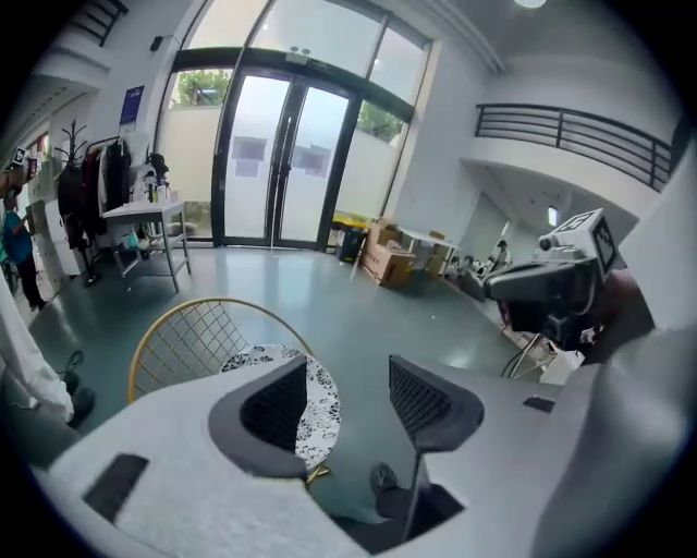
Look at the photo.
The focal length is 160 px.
Operator: What distance is there between pixel (290,270) and the cushion located at (323,402), in feet? Use a full sentence. Write "None" for anything that's not in the picture.
Robot: Between pixel (290,270) and the cushion located at (323,402), the distance is 5.5 ft.
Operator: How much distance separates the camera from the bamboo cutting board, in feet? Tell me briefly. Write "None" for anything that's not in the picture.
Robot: None
Operator: I'd like to know the distance between pixel (331,223) and pixel (365,360). (Unit: feet) Use a full sentence.
Robot: Measured point to point, pixel (331,223) and pixel (365,360) are 6.5 ft apart.
